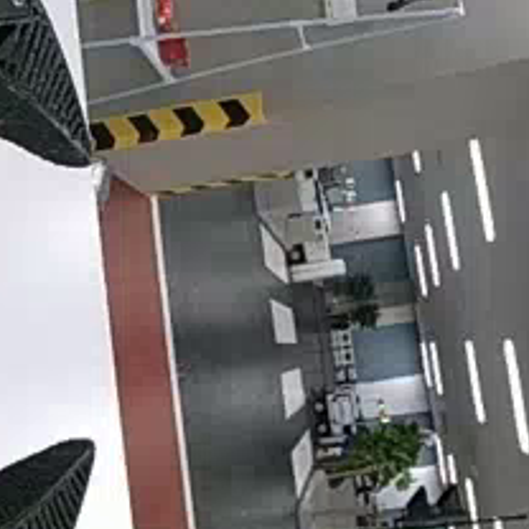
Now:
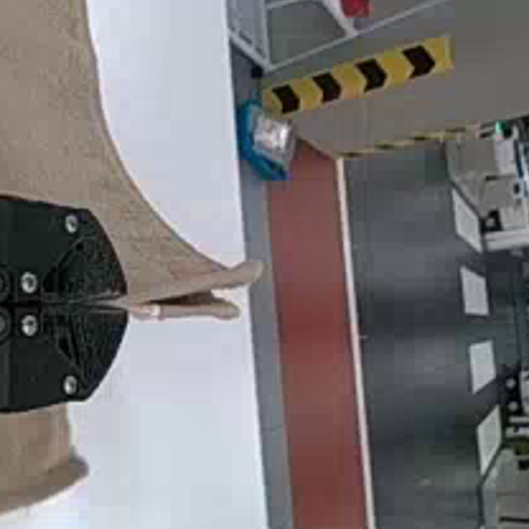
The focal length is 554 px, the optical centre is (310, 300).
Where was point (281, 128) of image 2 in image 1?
[96, 166]
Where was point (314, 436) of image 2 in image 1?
hidden
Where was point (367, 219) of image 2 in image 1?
[182, 256]
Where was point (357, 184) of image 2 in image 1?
[171, 222]
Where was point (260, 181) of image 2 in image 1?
hidden
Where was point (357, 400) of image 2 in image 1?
[177, 439]
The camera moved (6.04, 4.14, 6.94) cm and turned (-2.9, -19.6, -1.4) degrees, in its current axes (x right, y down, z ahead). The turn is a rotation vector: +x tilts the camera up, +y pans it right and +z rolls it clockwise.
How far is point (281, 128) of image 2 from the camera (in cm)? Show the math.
Match in image 1: (96, 166)
Lens distortion: small
Without the rotation = (96, 166) rotated by (2.9, 19.6, 1.4) degrees = (297, 143)
Disparity in x = 297 - 281 = 16 px
Pixels from centre = 297 - 310 = -13 px
Depth = (focal length * move right - pixels from centre * move ahead) / disparity = (554 * 6.04 - (-13) * 6.94) / 16 = (3346.16 - (-90.22)) / 16 = 3436.38 / 16 = 214.8 cm
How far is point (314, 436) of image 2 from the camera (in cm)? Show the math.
Match in image 1: hidden, so can't triangulate
Estimated depth ~ 257.0 cm
